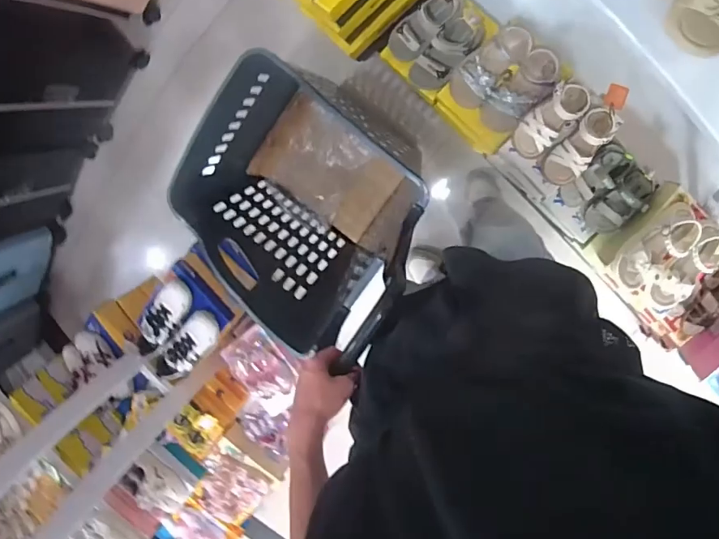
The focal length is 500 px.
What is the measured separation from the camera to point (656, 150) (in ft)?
3.594

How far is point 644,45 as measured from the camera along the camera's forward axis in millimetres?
478

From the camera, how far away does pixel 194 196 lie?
103.4 centimetres

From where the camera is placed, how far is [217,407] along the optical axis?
1.339 meters

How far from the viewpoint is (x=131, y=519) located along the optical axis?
1.374 m

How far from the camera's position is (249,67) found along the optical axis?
2.965 feet

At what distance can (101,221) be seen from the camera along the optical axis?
5.262 ft

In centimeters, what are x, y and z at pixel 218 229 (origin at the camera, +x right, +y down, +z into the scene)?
(-30.9, -8.3, 104.6)

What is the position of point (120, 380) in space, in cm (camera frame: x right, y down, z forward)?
(-64.0, 27.6, 117.3)

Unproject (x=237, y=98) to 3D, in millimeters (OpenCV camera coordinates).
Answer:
(-266, -337, 959)

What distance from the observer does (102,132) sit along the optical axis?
57.87 inches

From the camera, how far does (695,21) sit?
0.419 m
